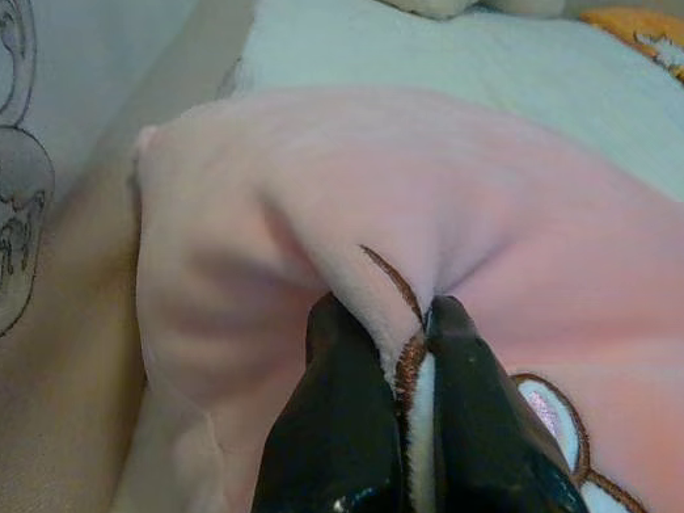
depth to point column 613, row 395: 0.107 meters
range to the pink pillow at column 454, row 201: 0.120 meters
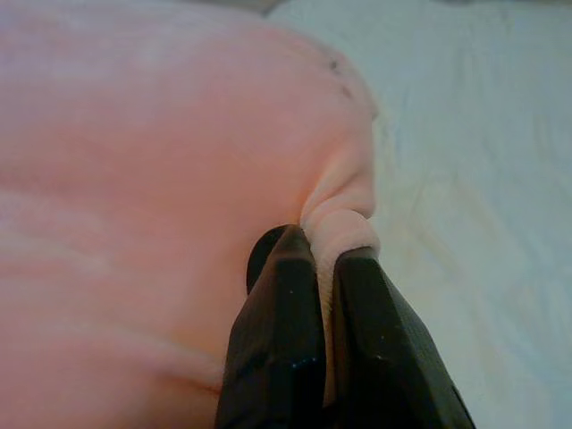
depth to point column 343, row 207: 0.099 meters
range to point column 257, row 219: 0.109 meters
